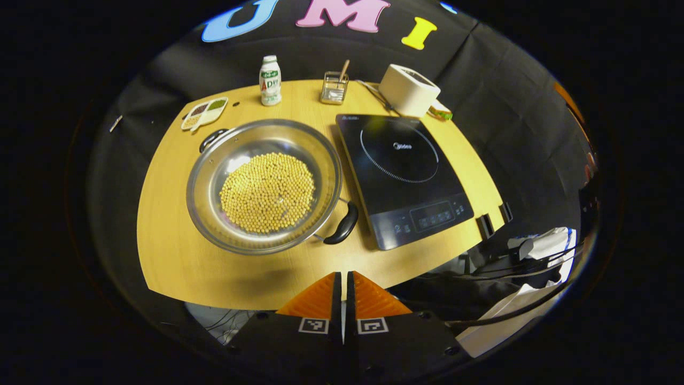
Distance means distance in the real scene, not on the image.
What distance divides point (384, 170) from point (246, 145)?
0.290 meters

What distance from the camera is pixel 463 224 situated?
35.8cm

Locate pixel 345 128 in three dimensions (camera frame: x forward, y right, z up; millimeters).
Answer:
(360, 10, 172)

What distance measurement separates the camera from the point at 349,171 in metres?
0.364

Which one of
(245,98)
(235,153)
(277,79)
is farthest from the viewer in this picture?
(245,98)

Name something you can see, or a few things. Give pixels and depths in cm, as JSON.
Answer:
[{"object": "induction cooktop", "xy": [403, 176], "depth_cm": 32.5}]

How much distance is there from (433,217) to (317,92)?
59.1cm

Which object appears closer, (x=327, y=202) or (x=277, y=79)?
(x=327, y=202)

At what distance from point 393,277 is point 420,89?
57.9cm

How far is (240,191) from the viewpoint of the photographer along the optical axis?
28.7 cm

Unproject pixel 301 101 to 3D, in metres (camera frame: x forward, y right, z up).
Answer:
(0.481, -0.133, 0.357)

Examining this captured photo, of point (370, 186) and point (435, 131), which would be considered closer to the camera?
point (370, 186)

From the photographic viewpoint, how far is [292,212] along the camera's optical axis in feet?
0.954

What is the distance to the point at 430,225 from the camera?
28.9 centimetres

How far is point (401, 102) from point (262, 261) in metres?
0.628

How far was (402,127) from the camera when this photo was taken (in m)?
0.398

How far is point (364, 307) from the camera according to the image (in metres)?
0.080

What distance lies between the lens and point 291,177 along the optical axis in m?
0.319
